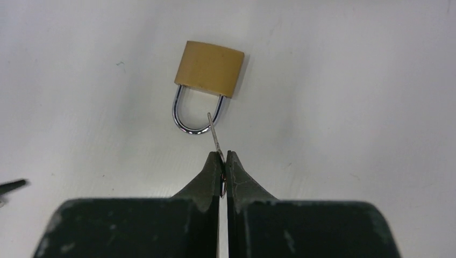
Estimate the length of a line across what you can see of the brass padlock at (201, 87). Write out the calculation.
Physical size ≈ 6.4 cm
Edges: (174, 79), (229, 97)
Size in pixels = √((229 − 174)² + (97 − 79)²) = 58 px
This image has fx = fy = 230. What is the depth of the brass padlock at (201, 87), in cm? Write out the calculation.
Depth = focal length × physical size ÷ size in pixels = 230 × 6.4 ÷ 58 = 25.4 cm
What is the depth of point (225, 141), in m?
0.252
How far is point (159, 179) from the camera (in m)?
0.259
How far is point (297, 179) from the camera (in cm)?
23.5
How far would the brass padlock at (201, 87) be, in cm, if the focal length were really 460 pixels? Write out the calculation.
Depth = focal length × physical size ÷ size in pixels = 460 × 6.4 ÷ 58 = 50.8 cm
